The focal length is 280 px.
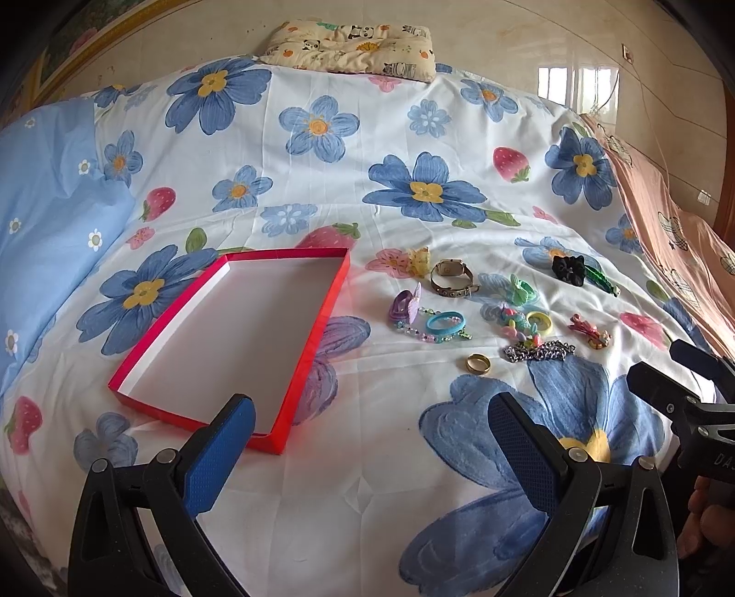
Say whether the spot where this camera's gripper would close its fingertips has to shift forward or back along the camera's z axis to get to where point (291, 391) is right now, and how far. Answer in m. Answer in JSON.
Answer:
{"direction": "forward", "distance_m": 0.068}

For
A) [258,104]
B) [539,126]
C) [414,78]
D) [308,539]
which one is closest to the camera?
[308,539]

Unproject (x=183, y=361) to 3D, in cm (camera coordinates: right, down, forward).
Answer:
(-20.8, 5.2, 25.8)

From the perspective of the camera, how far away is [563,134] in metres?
0.580

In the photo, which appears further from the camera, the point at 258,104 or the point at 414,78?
the point at 414,78

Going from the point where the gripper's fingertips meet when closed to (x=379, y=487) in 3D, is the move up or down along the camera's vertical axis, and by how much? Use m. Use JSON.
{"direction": "down", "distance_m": 0.070}

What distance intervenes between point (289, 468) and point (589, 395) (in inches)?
10.01

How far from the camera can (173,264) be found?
411 millimetres

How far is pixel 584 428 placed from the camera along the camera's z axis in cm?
16.9

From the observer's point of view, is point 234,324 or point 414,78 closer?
point 234,324

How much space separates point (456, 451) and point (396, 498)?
0.051m

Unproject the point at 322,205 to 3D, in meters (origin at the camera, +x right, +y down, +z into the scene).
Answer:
(-0.099, -0.217, 0.530)

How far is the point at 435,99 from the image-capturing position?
0.552 metres

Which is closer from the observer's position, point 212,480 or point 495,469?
point 212,480

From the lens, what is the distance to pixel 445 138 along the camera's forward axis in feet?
1.952

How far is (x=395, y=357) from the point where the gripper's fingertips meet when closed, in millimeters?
124

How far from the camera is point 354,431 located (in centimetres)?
18.8

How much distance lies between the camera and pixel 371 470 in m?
0.158

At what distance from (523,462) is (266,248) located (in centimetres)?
48.7

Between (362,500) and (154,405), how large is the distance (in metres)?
0.221

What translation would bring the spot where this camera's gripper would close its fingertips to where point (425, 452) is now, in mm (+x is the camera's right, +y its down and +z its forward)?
(34, 54, 35)

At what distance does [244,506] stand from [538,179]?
887mm

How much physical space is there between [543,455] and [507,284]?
33.0cm

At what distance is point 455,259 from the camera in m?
0.366

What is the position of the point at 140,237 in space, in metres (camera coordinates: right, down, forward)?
(-0.529, -0.176, 0.466)

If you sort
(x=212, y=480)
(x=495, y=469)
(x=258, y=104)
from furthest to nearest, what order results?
(x=258, y=104), (x=495, y=469), (x=212, y=480)

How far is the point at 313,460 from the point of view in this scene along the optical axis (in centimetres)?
17.0
